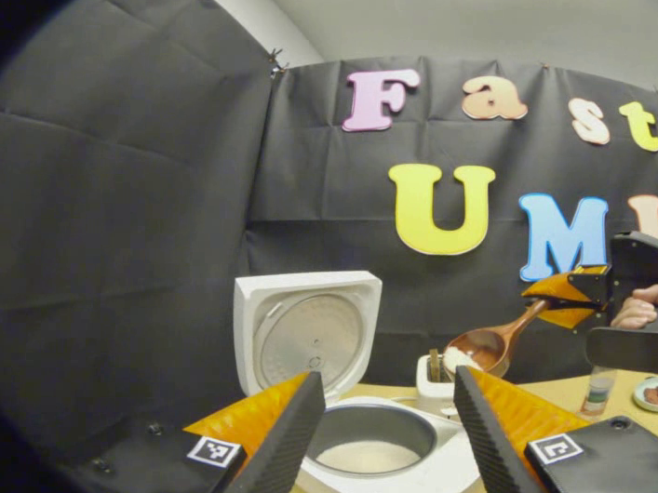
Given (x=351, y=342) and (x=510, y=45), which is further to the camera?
(x=510, y=45)

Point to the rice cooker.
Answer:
(384,474)

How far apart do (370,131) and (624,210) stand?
98.5cm

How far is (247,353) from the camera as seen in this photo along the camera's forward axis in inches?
13.65

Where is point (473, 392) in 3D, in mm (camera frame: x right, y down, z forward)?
(61, 75, 106)

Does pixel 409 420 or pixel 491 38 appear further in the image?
pixel 491 38

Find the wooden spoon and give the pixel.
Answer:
[481, 349]

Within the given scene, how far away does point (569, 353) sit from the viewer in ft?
2.282

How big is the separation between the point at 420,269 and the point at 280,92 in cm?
97.1

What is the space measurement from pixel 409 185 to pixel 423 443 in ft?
2.638

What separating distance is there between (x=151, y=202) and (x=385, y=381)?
945 millimetres

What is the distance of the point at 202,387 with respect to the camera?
77.6 centimetres

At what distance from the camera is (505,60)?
0.810 meters

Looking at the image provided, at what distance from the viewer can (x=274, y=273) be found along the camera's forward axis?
1.013m

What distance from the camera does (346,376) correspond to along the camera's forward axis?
504 millimetres

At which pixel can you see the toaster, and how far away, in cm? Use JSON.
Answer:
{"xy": [432, 375], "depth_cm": 56.2}

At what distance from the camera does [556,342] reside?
2.358ft

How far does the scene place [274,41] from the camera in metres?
1.536

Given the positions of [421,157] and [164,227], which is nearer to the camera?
[164,227]

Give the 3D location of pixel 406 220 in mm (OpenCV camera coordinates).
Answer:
(239, -91, 896)
